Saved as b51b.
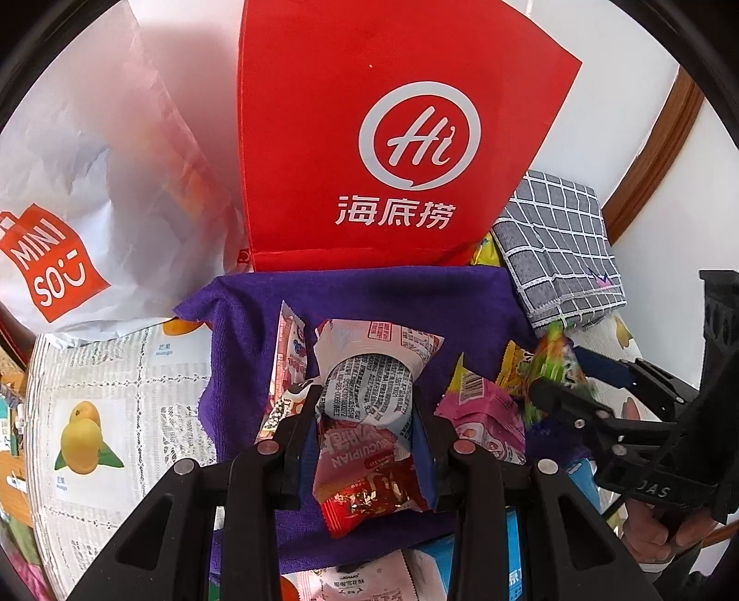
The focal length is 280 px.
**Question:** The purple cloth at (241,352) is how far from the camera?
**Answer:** 0.193 metres.

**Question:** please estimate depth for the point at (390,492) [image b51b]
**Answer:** 0.156 metres.

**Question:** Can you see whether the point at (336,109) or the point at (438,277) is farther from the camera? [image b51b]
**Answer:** The point at (438,277).

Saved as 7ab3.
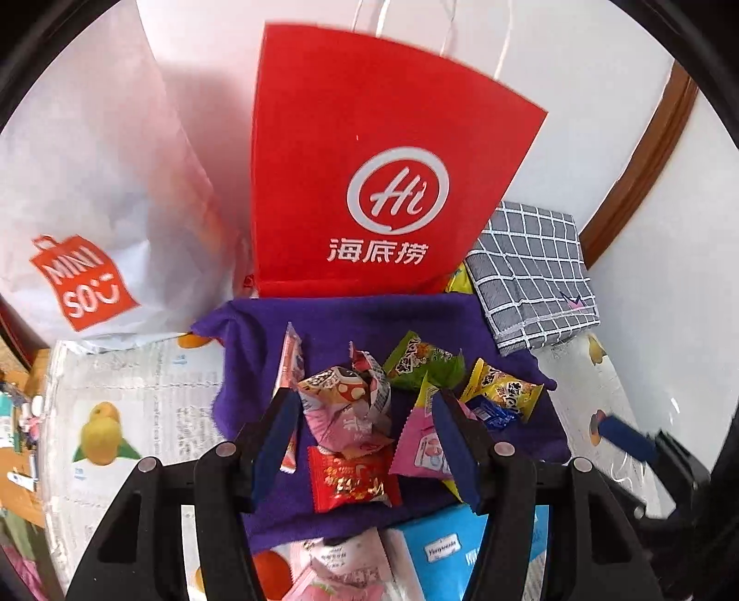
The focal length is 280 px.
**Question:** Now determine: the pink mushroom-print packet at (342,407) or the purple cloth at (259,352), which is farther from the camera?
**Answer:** The purple cloth.

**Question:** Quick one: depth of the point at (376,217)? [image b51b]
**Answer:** 0.207 metres.

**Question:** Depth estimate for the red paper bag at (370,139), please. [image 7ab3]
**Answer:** 0.160 metres.

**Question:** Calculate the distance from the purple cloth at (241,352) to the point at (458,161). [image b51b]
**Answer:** 0.209 metres.

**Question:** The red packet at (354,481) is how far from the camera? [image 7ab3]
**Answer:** 0.194 metres.

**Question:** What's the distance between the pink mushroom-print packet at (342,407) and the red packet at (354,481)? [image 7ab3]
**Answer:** 0.061 metres.

